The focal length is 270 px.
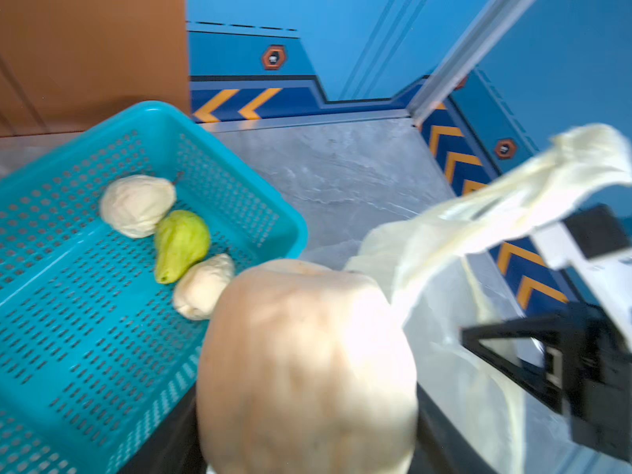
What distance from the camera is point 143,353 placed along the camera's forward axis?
0.314m

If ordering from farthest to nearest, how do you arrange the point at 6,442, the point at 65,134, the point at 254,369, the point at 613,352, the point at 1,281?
the point at 65,134
the point at 1,281
the point at 6,442
the point at 613,352
the point at 254,369

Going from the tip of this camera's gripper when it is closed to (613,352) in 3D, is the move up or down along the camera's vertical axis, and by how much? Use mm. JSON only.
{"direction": "down", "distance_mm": 28}

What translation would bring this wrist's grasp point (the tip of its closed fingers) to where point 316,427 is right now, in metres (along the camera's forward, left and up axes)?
(-0.032, -0.004, 0.007)

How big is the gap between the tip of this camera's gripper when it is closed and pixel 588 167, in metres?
0.180

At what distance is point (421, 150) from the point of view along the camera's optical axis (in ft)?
2.200

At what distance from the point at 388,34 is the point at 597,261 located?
0.483 meters

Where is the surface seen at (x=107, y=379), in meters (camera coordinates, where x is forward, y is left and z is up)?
(0.291, 0.234, -0.149)

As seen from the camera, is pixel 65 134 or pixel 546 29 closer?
pixel 65 134

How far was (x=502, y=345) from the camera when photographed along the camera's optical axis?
0.255m

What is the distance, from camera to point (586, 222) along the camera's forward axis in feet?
0.656

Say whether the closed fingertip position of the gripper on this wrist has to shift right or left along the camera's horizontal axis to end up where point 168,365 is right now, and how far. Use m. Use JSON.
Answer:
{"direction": "left", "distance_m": 0.175}

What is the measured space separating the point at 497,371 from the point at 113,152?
47.4 cm

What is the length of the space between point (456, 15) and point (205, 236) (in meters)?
0.615

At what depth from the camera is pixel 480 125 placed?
0.633 m

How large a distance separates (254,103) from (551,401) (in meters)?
0.549

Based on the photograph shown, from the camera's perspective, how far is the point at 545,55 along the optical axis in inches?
20.19

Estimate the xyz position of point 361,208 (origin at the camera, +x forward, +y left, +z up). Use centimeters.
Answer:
(52.7, -8.9, 5.3)

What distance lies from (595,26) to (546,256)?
1.647 ft

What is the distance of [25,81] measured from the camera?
0.306 meters

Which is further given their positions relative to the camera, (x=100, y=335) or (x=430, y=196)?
(x=430, y=196)

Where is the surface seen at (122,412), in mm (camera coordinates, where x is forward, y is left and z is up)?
(286, 213, -180)

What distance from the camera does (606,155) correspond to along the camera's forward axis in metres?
0.147

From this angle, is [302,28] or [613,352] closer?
[613,352]

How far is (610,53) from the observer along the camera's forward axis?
449 mm

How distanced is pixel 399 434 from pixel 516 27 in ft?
2.438

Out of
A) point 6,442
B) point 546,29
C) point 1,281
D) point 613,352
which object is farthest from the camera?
point 546,29
